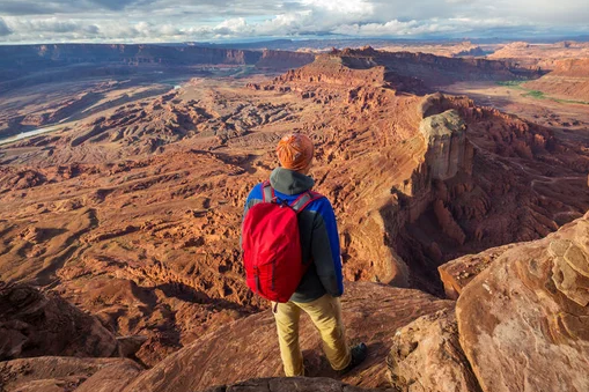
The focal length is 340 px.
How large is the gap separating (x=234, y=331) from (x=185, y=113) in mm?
60230

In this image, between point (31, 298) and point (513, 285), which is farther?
point (31, 298)

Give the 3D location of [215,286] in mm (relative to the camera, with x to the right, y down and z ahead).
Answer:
(-3767, 4331, 16640)

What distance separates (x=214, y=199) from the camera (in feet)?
87.3

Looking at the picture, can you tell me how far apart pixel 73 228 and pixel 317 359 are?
88.0 feet

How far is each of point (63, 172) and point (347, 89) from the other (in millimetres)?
51626

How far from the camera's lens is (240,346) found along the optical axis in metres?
5.50

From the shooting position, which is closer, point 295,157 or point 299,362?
point 295,157

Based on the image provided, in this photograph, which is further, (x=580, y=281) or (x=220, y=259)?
(x=220, y=259)

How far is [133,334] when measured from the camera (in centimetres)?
1257

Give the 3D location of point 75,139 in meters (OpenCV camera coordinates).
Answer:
(-33.98, -8.93, 53.74)

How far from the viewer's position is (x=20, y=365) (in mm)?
6739

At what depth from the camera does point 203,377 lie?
486 centimetres

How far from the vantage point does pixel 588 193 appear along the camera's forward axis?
923 inches

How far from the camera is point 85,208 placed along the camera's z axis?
28381 millimetres

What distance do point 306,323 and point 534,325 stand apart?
3.57 m

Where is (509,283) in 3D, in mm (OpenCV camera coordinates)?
(2232, 907, 3430)

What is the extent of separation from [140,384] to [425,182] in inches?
714

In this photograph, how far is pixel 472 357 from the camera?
2.89 metres

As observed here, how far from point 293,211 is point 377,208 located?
48.4ft

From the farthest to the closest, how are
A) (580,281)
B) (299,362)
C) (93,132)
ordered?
1. (93,132)
2. (299,362)
3. (580,281)

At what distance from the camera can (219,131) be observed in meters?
52.2

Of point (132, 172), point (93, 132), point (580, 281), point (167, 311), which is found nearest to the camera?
point (580, 281)
